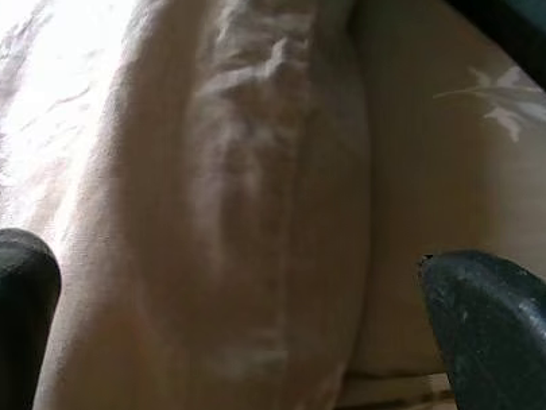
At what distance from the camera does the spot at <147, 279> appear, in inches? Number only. 5.2
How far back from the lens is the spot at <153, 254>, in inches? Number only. 5.4
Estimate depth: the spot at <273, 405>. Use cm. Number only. 13.8
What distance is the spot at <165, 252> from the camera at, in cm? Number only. 14.1
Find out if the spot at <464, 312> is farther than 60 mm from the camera yep
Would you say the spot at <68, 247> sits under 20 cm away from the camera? yep
